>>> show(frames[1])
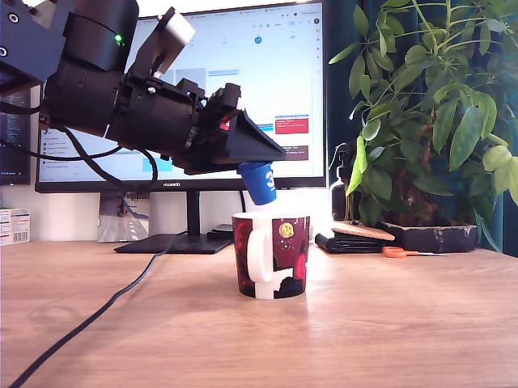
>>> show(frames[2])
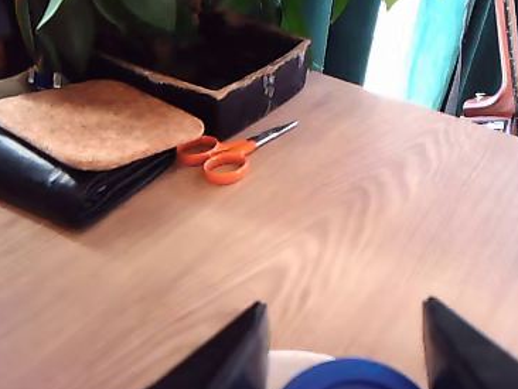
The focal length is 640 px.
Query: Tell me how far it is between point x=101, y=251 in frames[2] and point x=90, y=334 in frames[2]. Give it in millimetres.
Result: 60 mm
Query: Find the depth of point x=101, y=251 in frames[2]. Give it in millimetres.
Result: 356 mm
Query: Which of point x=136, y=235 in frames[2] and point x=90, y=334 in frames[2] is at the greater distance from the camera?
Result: Point x=136, y=235 in frames[2]
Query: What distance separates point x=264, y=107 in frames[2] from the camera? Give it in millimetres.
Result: 474 mm
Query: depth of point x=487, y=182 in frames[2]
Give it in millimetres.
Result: 420 mm
